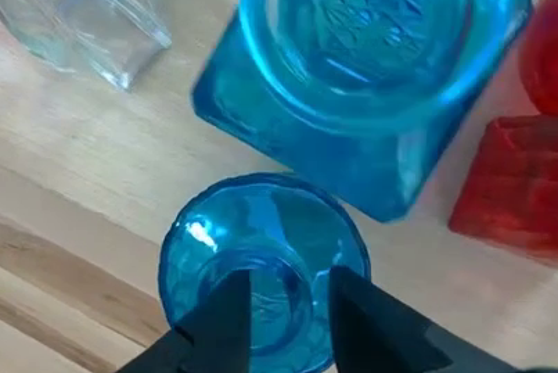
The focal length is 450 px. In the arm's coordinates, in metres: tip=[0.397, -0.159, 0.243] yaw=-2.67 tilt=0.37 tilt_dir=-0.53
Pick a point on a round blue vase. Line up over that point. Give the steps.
Round blue vase: at (266, 250)
Spot straight below the gripper: (290, 287)
Gap right in the image ~ -0.006 m
Gap up in the image ~ 0.009 m
Image right, in the arm's axes = (cos(yaw), sin(yaw)) = (cos(-2.67), sin(-2.67)) = (-0.891, -0.454)
Image up, in the arm's axes = (-sin(yaw), cos(yaw)) = (0.454, -0.891)
Move = gap right * image right + gap up * image up = -0.006 * (-0.891, -0.454) + 0.009 * (0.454, -0.891) = (0.009, -0.005) m
New position = tip + move = (0.397, -0.159) + (0.009, -0.005) = (0.406, -0.164) m
Distance to move = sqrt(0.009**2 + (-0.005)**2) = 0.010 m
Already lined up (within 0.02 m)? 0.010 < 0.02, so yes
